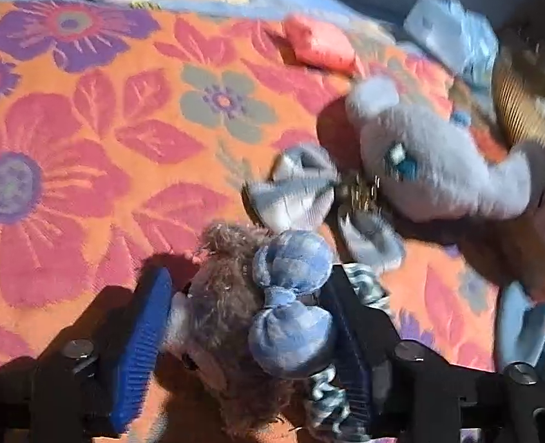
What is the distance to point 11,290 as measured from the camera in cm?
11.6

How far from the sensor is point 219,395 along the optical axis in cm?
11.1

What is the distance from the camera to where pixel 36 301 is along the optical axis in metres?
0.118

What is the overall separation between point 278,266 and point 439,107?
280 millimetres

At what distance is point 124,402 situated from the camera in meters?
0.070

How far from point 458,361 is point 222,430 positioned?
0.119m

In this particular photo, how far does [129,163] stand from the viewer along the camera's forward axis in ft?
0.547

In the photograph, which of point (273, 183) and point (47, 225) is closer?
point (47, 225)

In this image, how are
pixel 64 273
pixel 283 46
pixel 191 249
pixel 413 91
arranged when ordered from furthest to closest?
pixel 413 91, pixel 283 46, pixel 191 249, pixel 64 273

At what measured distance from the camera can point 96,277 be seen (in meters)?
0.133

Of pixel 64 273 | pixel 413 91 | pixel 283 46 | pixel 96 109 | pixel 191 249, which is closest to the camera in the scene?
pixel 64 273

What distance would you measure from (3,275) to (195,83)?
0.499 ft

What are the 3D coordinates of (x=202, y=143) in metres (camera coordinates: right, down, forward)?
(-0.035, -0.039, 0.191)

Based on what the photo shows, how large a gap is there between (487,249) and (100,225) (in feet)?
0.731

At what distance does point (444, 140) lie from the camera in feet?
0.543

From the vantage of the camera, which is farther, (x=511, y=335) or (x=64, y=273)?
(x=511, y=335)

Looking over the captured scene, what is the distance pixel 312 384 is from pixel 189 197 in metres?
0.094

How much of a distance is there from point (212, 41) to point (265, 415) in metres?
0.234

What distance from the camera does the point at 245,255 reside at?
117 mm

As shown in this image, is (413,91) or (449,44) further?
(449,44)

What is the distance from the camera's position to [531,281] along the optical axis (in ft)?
0.698

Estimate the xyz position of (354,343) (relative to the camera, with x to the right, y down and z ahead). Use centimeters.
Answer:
(1.9, 2.8, 8.7)

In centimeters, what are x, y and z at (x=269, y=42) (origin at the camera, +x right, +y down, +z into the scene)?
(-0.1, -13.2, 27.3)
